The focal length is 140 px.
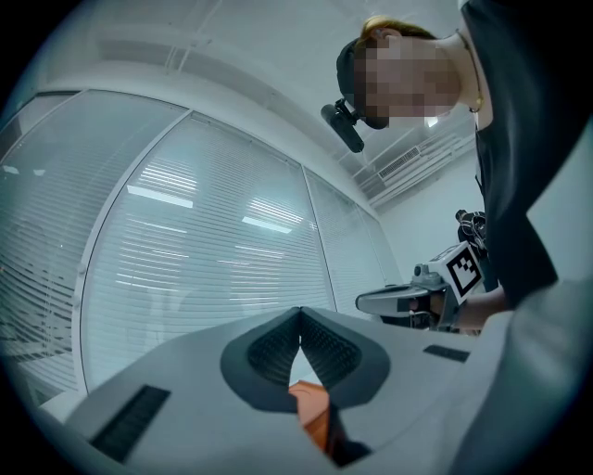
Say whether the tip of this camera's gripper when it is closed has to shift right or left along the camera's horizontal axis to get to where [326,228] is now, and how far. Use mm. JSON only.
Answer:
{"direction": "right", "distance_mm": 225}

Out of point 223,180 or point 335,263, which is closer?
point 223,180

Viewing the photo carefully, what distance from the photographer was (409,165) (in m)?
2.098

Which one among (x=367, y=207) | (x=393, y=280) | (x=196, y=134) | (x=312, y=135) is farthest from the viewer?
(x=367, y=207)

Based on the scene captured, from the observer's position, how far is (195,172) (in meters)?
0.575

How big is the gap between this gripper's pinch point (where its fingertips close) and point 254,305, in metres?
0.495

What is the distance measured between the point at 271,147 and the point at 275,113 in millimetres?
1179

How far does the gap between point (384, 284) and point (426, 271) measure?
5.569 feet

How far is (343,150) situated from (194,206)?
2766 mm

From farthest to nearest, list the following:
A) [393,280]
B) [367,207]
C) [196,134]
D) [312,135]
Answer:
[367,207] > [312,135] > [393,280] > [196,134]

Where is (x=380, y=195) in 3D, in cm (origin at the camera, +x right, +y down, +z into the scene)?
(179.3, -92.5, 274.0)

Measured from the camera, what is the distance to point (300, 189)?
1.151 meters

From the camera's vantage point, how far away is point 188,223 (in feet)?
1.551

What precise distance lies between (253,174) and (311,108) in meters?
1.688

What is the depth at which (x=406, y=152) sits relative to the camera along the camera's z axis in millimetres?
2006

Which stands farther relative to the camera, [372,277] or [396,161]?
[396,161]

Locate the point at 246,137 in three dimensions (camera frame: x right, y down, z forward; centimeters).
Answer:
(-42.7, -82.9, 97.9)

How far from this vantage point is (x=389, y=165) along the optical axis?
2275 mm

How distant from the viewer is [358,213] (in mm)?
1934

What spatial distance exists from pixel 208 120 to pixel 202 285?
1.166 meters

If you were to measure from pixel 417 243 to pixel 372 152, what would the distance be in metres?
2.011

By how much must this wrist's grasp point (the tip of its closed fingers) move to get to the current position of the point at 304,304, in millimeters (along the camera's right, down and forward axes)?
(22, 287, 556)

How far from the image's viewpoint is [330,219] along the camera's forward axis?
1252 mm

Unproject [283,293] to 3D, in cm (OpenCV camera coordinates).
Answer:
(-6.7, 26.3, 62.6)

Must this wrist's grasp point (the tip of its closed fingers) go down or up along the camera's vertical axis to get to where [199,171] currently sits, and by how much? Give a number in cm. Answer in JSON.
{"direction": "up", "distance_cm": 39.5}

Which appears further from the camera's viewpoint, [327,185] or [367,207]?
[367,207]

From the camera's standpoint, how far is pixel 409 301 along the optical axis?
15.2 cm
